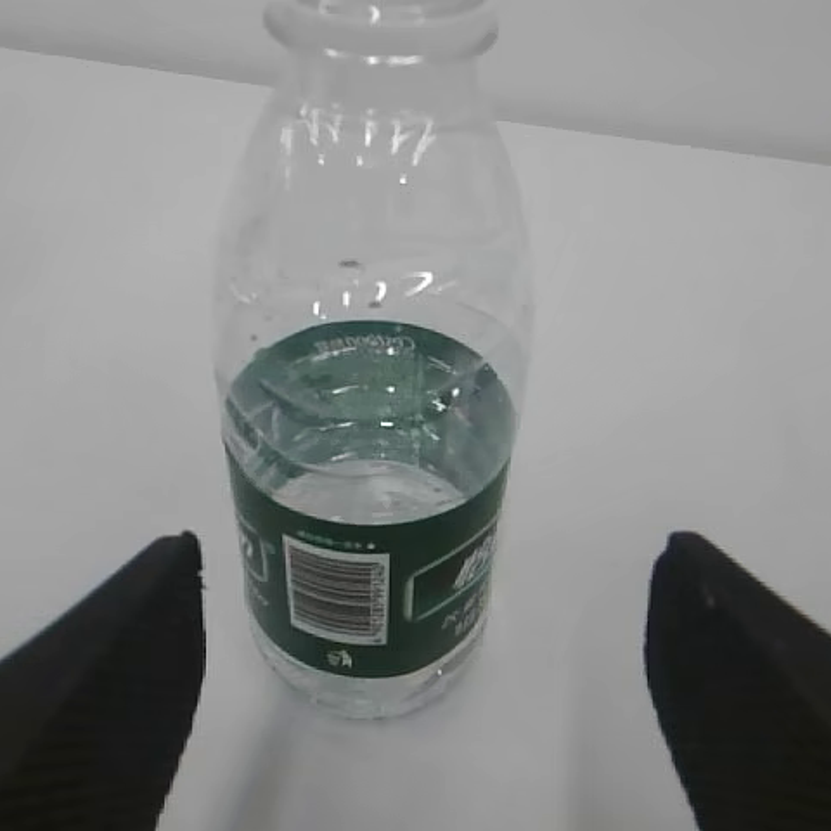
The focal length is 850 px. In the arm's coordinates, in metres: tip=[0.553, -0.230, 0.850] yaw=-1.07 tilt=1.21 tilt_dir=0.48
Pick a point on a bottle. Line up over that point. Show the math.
Bottle: at (376, 281)
Going straight down, the gripper lands at: (385, 802)
Gap right in the image ≈ -0.006 m
Gap up in the image ≈ 0.201 m
Image right, in the arm's axes = (cos(yaw), sin(yaw)) = (cos(-1.07), sin(-1.07)) = (0.480, -0.877)
Image up, in the arm's axes = (-sin(yaw), cos(yaw)) = (0.877, 0.480)
Move = gap right · image right + gap up · image up = -0.006 · (0.480, -0.877) + 0.201 · (0.877, 0.480) = (0.173, 0.102) m
Goal = tip + move = (0.553, -0.230) + (0.173, 0.102) = (0.726, -0.128) m
Length of the move = √(0.173² + 0.102²) = 0.201 m
Lined up before the move (within 0.02 m)? 0.201 ≥ 0.02, so no
